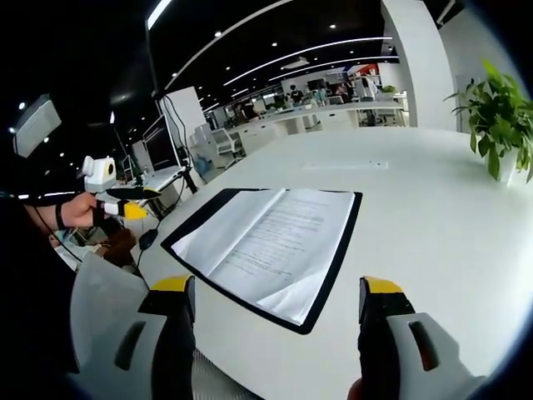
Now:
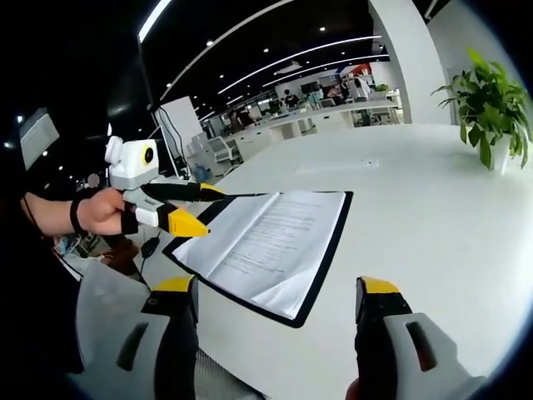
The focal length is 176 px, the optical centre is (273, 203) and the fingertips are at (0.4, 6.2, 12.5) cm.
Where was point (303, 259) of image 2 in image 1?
[311, 261]
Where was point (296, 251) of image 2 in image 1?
[304, 252]
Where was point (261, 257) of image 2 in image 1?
[267, 257]
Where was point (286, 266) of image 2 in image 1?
[293, 268]
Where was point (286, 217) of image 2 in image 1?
[293, 215]
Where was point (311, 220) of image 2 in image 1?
[319, 220]
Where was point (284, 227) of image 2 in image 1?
[291, 227]
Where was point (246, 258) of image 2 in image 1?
[250, 258]
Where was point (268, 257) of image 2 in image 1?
[274, 257]
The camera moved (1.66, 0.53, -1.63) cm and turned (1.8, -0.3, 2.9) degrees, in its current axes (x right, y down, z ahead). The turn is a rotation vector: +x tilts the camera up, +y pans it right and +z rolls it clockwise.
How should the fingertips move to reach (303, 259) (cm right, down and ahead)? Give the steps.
Match in image 1: (311, 261)
Lens distortion: too large to triangulate
Depth: about 26.5 cm
Right of the camera: about 4.6 cm
Down from the camera: about 8.8 cm
Offset = (right, down, depth) - fingertips = (4.6, 8.8, 26.5) - (0.4, 6.2, 12.5) = (4.2, 2.6, 14.0) cm
Between the fingers? no
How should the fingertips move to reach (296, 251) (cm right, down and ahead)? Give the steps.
Match in image 1: (304, 252)
Lens distortion: too large to triangulate
Depth: about 28.7 cm
Right of the camera: about 3.7 cm
Down from the camera: about 8.0 cm
Offset = (right, down, depth) - fingertips = (3.7, 8.0, 28.7) - (0.4, 6.2, 12.5) = (3.3, 1.8, 16.2) cm
Between the fingers? no
